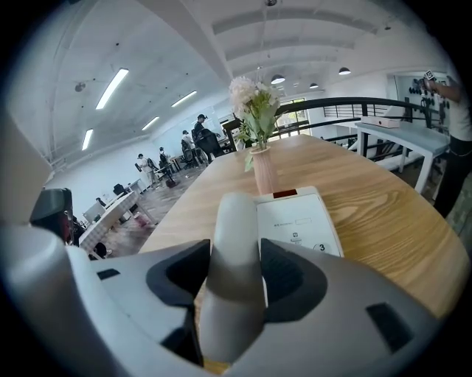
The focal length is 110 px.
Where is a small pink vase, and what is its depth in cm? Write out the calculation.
Position in the image: (264, 169)
Endpoints: (254, 173), (274, 168)
Span in the image = sqrt((274 - 254)^2 + (173 - 168)^2) = 21 px
Real span ≈ 4.6 cm
Depth = focal length * real span / span in the image = 110 * 4.6 / 21 = 24.1 cm
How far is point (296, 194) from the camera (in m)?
0.164
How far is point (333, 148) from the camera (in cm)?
39.9
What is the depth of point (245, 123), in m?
0.249
